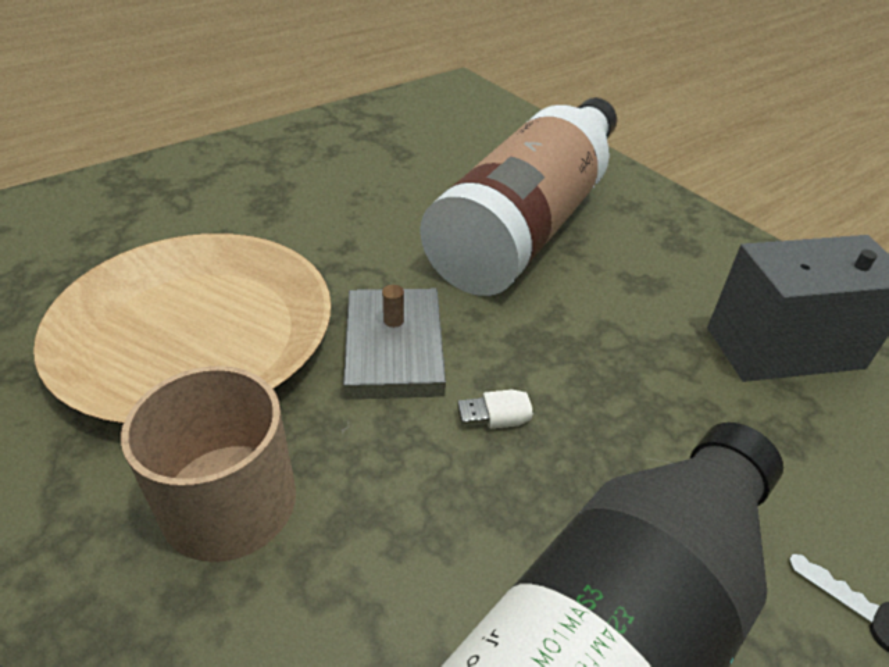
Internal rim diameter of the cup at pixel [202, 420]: 0.049 m
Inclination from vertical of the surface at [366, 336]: 90°
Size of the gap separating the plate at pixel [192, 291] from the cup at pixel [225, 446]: 0.006 m
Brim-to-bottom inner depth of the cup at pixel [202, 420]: 0.047 m
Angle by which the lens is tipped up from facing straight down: 47°
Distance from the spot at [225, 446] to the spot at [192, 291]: 0.111 m
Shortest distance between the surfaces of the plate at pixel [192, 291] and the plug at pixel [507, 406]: 0.070 m
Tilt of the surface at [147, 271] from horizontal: 35°
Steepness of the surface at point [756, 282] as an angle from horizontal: 90°
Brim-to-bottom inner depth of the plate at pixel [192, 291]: 0.013 m
